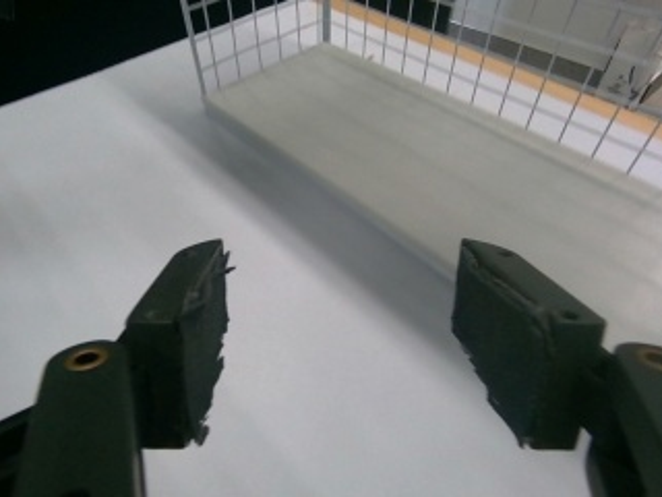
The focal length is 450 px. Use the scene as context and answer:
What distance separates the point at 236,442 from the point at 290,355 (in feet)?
0.17

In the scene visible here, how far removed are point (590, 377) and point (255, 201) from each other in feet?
0.93

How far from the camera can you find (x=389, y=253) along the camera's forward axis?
29.6 cm

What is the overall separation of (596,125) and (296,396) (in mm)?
320

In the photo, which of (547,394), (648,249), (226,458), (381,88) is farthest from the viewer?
(381,88)

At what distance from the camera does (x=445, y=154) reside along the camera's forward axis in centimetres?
33.8

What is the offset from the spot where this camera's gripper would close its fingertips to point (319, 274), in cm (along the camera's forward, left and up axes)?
(17.3, 0.9, -1.0)

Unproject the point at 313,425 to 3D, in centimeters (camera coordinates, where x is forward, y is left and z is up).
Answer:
(22.5, 0.9, -8.9)

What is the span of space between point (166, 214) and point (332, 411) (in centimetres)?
18.7

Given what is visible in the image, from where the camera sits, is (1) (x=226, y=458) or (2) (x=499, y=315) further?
(1) (x=226, y=458)

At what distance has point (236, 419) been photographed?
22.6 cm

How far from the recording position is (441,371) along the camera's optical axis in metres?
0.24

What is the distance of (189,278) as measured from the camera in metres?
0.08

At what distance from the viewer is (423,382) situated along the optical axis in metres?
0.24

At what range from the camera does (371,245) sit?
0.30 metres

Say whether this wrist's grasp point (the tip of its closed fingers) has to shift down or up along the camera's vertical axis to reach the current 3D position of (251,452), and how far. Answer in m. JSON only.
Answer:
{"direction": "down", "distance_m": 0.093}

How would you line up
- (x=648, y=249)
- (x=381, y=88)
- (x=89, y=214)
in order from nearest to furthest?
(x=648, y=249)
(x=89, y=214)
(x=381, y=88)

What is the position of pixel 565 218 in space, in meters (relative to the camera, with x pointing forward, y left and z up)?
(0.292, -0.148, 0.019)

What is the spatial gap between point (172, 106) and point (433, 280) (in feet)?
0.96

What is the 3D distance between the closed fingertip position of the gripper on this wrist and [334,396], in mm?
140

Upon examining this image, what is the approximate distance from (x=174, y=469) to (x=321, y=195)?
20.1 centimetres

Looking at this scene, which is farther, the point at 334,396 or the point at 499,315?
the point at 334,396

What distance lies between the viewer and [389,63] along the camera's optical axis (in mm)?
449

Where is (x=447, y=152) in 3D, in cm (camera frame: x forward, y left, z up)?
(33.9, -8.6, 7.1)

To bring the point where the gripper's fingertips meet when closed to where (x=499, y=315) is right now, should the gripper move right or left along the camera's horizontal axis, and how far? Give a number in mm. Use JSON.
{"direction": "right", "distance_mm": 29}

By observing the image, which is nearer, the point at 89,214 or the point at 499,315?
the point at 499,315

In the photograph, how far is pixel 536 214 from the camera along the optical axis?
0.29 meters
